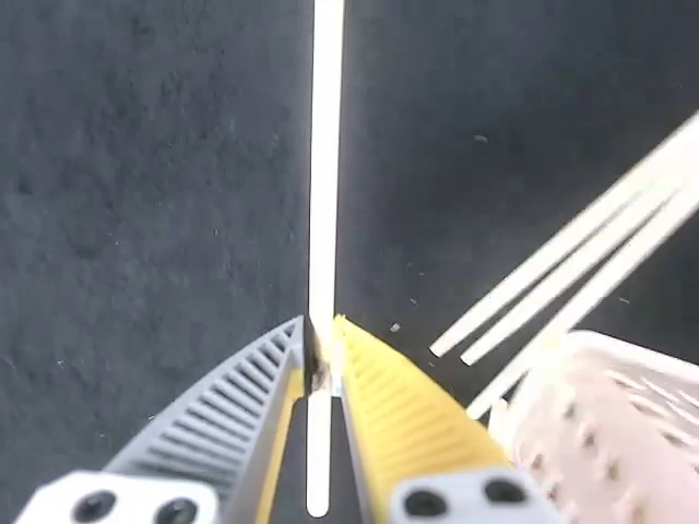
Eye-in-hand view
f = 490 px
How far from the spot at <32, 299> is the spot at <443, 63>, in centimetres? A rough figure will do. The vector from the spot at <443, 63> to the spot at <32, 299> has a length of 18 centimetres.
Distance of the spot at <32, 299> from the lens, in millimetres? The camera sees the spot at <32, 299> at a depth of 201 millimetres.
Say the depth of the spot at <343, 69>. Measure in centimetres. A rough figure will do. The z-distance from the camera to the spot at <343, 69> is 17 centimetres.
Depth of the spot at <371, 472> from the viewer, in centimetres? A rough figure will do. The camera is separated from the spot at <371, 472> by 9 centimetres.
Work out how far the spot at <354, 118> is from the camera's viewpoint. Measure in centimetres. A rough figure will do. The distance from the camera to the spot at <354, 118> is 18 centimetres.
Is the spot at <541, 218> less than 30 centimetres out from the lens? yep
